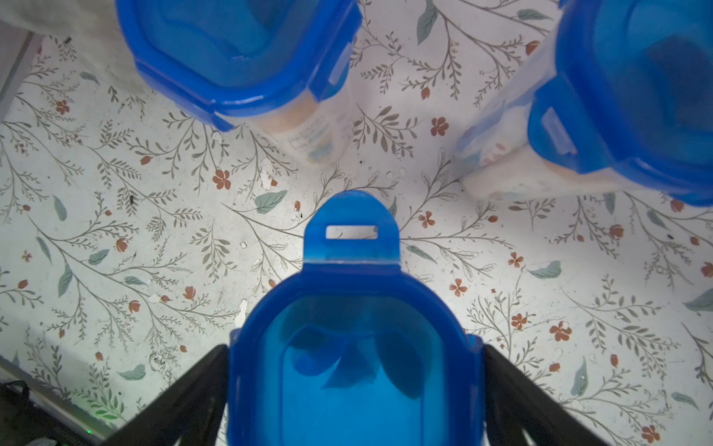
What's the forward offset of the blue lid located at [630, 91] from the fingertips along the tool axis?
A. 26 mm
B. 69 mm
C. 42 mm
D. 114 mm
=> A.
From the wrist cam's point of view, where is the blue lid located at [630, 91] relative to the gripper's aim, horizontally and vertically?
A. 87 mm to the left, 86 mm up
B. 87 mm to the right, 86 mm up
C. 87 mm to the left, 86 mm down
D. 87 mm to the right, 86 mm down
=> B.
